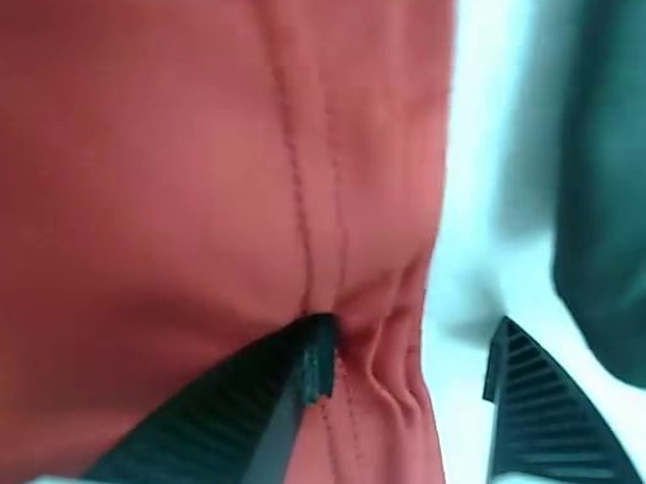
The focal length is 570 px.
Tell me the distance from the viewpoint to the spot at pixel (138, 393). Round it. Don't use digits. Five inches.
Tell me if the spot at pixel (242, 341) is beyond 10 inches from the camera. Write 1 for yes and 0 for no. 0
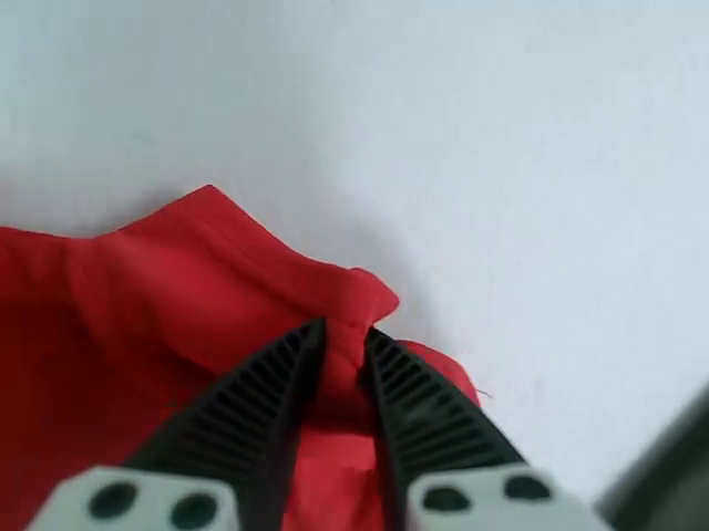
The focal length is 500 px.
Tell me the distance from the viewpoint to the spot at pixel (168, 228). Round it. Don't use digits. Six inches.
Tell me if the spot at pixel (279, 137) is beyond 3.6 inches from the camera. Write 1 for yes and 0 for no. 1
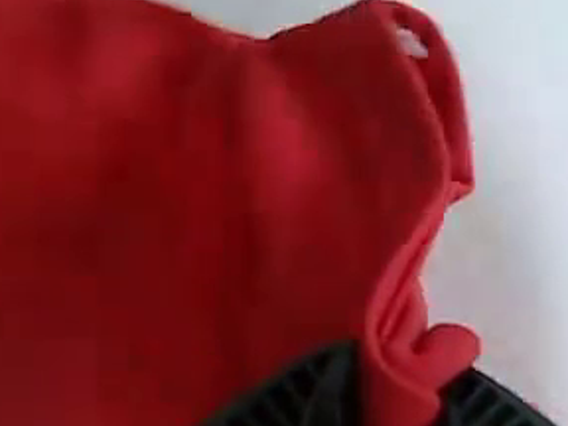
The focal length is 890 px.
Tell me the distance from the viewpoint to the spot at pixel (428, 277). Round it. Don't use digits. Nine inches.
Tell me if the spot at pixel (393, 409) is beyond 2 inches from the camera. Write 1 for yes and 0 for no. 1
